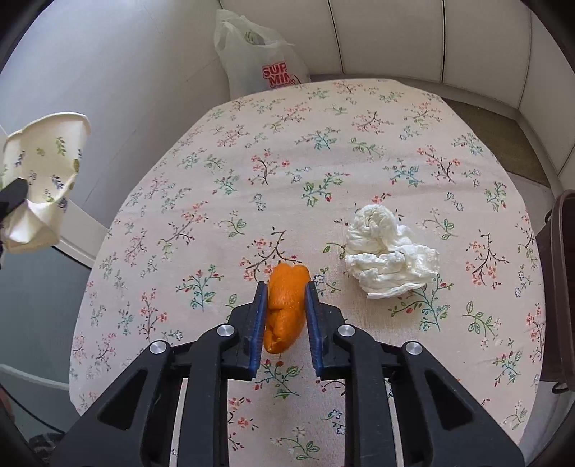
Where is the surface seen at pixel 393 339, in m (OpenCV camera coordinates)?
(0.078, 0.077, 0.136)

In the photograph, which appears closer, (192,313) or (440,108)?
(192,313)

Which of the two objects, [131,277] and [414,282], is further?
[131,277]

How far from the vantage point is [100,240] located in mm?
294

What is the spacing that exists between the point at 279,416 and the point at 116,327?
0.227 m

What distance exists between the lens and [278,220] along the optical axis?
21.2 centimetres

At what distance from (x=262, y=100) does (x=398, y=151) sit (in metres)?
0.266

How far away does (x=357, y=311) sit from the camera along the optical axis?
15.5 cm

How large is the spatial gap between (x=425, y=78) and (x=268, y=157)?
0.805m

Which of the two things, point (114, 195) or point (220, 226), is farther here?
point (114, 195)

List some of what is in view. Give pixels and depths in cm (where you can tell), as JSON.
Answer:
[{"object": "crumpled white tissue", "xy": [386, 258], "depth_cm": 14.2}, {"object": "dark brown bin", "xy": [560, 286]}, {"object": "table", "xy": [323, 143], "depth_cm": 24.8}]

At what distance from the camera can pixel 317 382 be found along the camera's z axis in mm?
136

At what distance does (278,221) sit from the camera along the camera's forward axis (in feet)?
0.697

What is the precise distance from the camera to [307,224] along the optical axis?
0.662ft

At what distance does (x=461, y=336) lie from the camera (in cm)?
11.8

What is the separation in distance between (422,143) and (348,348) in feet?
0.813

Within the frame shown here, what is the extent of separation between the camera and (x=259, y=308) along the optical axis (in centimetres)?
9.6

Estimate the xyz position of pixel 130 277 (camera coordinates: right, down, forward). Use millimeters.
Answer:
(-206, 56, 234)
